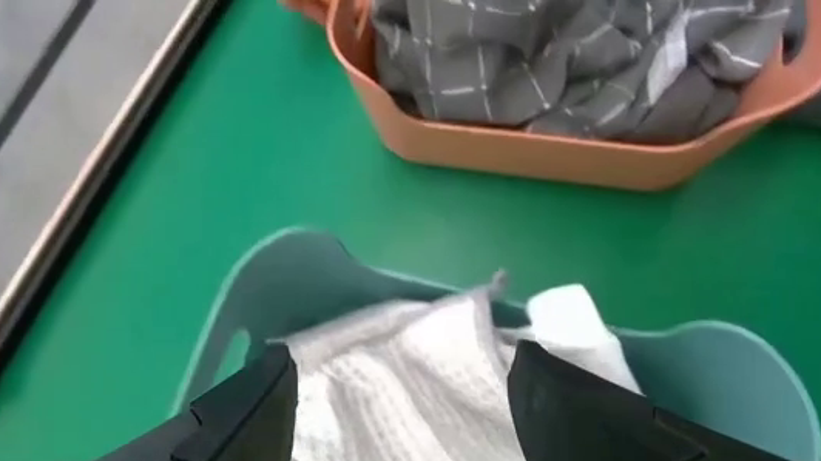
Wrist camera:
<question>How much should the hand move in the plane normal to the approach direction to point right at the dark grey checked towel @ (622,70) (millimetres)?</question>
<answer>153 mm to the right and 75 mm up</answer>
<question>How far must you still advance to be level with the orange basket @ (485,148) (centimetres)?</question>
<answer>25 cm</answer>
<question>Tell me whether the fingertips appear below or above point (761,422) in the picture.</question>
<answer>above</answer>
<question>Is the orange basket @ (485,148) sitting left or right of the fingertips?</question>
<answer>right</answer>
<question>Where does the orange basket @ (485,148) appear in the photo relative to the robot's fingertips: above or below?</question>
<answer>above</answer>
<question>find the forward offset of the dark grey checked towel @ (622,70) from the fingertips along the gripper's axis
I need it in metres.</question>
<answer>0.23 m</answer>
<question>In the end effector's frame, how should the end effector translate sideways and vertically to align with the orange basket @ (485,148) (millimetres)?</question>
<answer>78 mm to the right and 25 mm up</answer>
